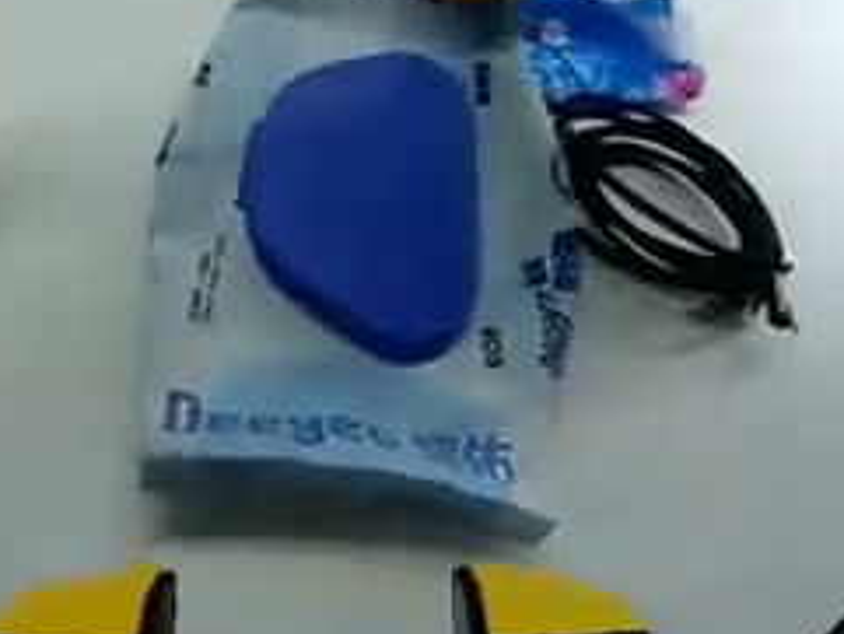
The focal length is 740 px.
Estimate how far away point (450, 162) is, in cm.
23.7
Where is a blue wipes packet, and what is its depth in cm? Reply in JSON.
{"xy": [260, 397], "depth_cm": 18.6}
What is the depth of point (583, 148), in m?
0.286
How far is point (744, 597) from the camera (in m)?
0.173
